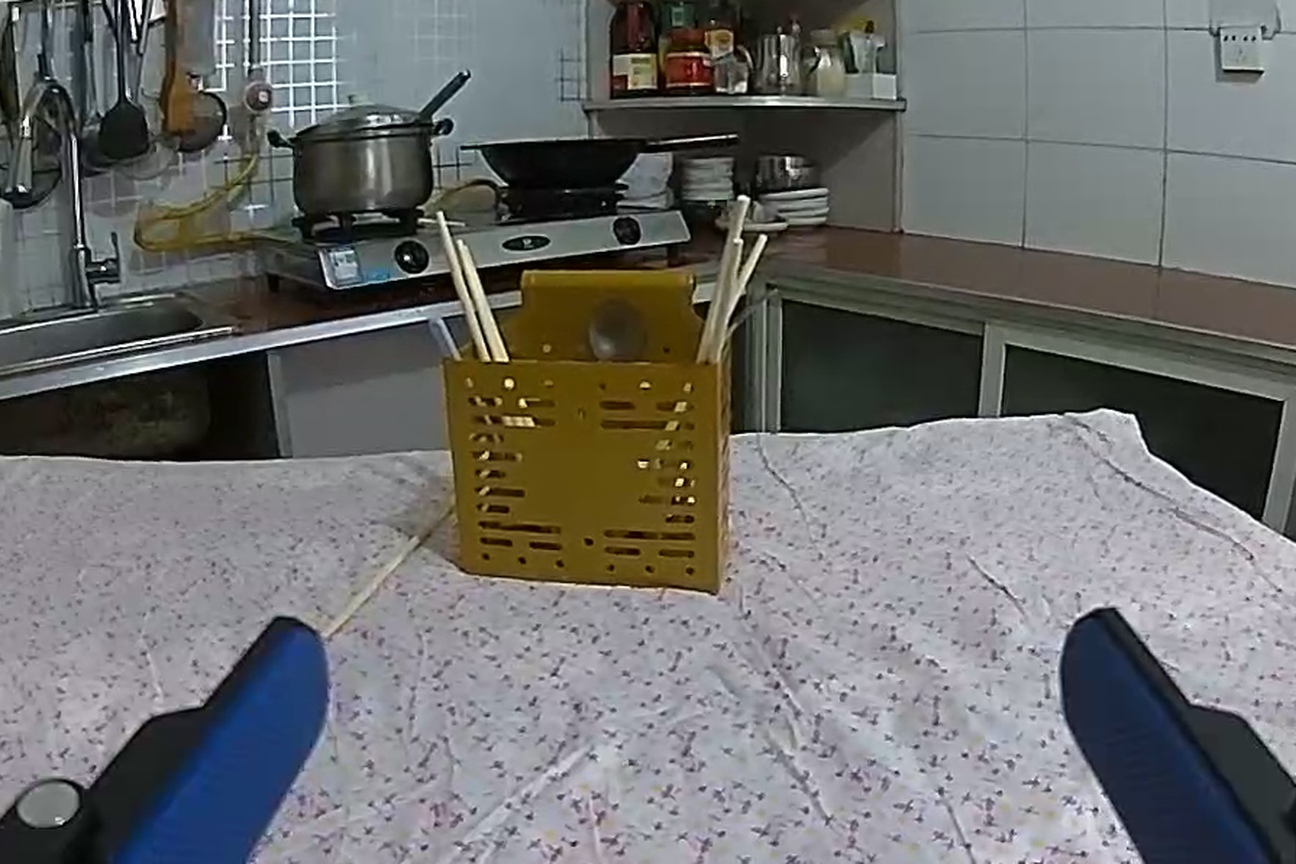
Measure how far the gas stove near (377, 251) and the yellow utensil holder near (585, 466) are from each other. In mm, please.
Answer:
About 919 mm
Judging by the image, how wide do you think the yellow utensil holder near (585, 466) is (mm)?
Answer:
About 156 mm
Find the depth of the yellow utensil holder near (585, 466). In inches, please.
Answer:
About 18.9 in
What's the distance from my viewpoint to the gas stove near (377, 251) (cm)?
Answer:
About 127.3 cm
